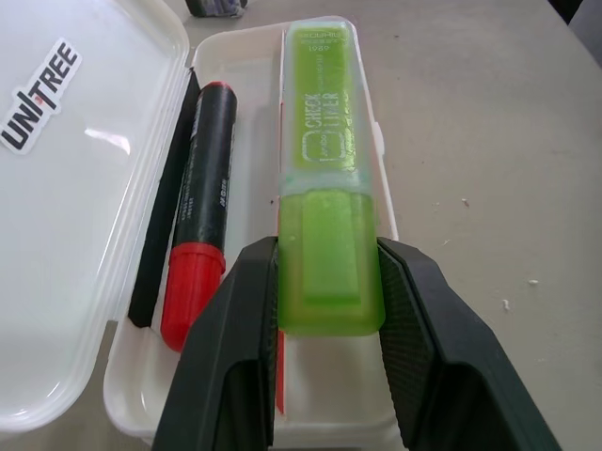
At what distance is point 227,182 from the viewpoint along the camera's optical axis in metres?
0.15

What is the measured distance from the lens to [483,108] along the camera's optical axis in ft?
0.59

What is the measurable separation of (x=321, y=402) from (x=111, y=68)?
0.16 meters

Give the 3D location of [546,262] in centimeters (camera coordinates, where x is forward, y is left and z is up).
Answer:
(12.9, -8.7, -1.3)

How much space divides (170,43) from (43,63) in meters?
0.08

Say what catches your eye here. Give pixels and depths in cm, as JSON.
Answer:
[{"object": "light green highlighter", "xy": [327, 188], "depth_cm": 10.3}]

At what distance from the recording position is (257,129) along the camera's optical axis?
0.19 metres

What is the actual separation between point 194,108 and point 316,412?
0.493ft

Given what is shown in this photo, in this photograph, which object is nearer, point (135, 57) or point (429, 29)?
point (135, 57)

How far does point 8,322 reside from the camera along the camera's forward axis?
97 millimetres

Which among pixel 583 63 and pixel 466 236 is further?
pixel 583 63

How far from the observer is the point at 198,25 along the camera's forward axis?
0.876 feet

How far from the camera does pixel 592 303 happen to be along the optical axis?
4.66 inches

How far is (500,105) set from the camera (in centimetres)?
18.0

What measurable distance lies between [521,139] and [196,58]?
0.17 meters

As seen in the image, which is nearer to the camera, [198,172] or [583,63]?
[198,172]

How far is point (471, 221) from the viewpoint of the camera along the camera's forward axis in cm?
14.2

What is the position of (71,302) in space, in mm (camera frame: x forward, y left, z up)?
(112, 70, -23)
